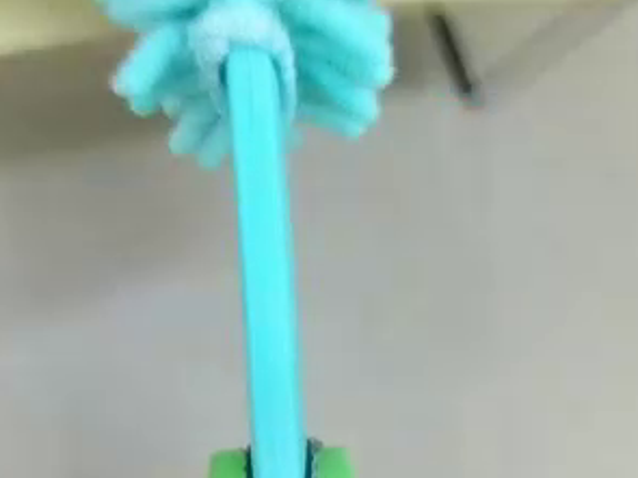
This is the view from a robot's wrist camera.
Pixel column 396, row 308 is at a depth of 477 millimetres.
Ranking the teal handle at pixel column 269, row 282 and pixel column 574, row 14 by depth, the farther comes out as pixel column 574, row 14.
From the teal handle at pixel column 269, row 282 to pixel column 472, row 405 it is 374 millimetres.
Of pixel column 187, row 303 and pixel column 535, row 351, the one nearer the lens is pixel column 187, row 303.
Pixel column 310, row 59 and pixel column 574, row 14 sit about 508 millimetres from each other.
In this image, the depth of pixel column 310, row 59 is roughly 156 millimetres.
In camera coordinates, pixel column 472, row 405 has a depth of 480 millimetres.
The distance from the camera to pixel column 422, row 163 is 508 millimetres.
